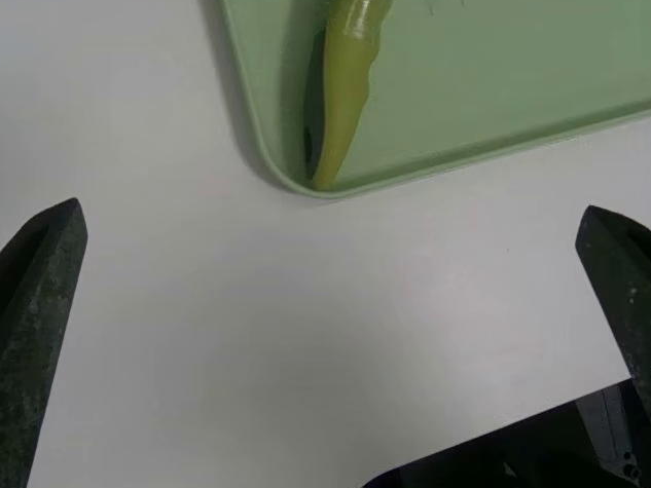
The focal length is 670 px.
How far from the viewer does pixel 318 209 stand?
32.0cm

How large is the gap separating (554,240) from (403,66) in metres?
0.125

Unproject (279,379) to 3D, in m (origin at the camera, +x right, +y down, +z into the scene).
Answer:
(-0.023, 0.065, 0.318)

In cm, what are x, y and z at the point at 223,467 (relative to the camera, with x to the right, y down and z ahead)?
(-4.9, 10.6, 31.1)

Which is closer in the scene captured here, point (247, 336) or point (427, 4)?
point (247, 336)

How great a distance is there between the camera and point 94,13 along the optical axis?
11.17 inches

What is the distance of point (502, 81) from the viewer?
13.68 inches

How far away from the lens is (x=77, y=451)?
290mm

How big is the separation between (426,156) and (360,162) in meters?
0.035

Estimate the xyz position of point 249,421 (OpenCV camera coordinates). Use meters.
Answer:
(-0.037, 0.085, 0.314)

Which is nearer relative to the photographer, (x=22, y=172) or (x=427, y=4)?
(x=22, y=172)

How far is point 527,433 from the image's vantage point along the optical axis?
0.480m

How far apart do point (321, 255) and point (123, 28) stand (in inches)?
5.42

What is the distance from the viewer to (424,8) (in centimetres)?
33.2

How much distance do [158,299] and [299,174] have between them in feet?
0.286

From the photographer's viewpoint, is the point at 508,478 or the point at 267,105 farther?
the point at 508,478

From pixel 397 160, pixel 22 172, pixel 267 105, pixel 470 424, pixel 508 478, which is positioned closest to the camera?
pixel 22 172

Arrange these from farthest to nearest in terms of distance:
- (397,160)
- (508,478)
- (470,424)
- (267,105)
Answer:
(508,478) → (470,424) → (397,160) → (267,105)

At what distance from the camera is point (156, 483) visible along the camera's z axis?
0.301m

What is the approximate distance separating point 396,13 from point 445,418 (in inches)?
8.10

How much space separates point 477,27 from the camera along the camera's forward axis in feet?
1.121

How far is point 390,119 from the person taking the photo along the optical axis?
1.076 ft

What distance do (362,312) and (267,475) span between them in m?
0.091
